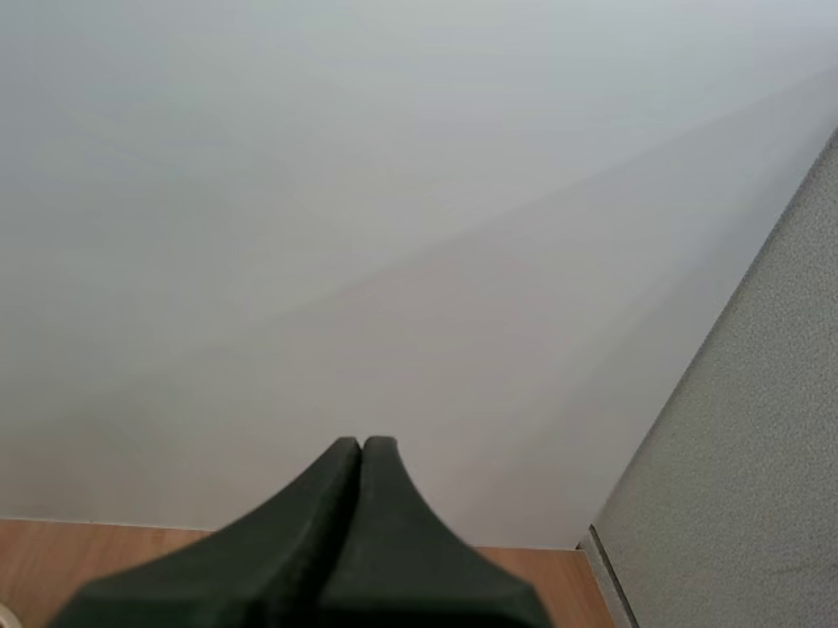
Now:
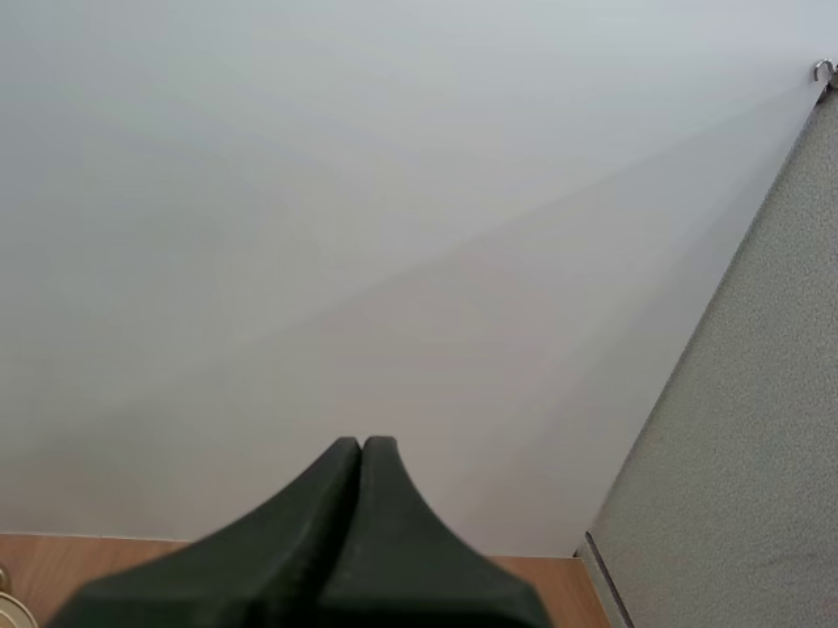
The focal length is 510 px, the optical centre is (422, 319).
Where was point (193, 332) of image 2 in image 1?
[185, 317]
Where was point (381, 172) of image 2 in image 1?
[389, 148]
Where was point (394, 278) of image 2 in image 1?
[400, 263]
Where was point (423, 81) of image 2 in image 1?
[437, 48]
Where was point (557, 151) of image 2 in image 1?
[580, 129]
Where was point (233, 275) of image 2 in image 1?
[228, 257]
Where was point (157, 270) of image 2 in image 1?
[146, 250]
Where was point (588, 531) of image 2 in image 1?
[592, 525]
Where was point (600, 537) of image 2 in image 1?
[604, 531]
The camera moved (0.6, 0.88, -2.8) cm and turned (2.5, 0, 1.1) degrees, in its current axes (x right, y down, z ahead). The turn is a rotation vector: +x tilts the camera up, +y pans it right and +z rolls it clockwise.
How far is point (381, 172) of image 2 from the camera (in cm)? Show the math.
Same point in image 1: (389, 148)
Lens distortion: small
Without the rotation = (389, 148) rotated by (-2.5, 0, -1.1) degrees = (386, 173)
Shift in x = 386 - 381 = 5 px, too small to triangulate
Depth by eye ≈ 41.0 cm
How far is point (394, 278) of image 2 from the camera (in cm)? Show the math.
Same point in image 1: (400, 263)
Lens distortion: small
Without the rotation = (400, 263) rotated by (-2.5, 0, -1.1) degrees = (399, 286)
Shift in y = 286 - 278 = 8 px, too small to triangulate
Depth by eye ≈ 46.0 cm
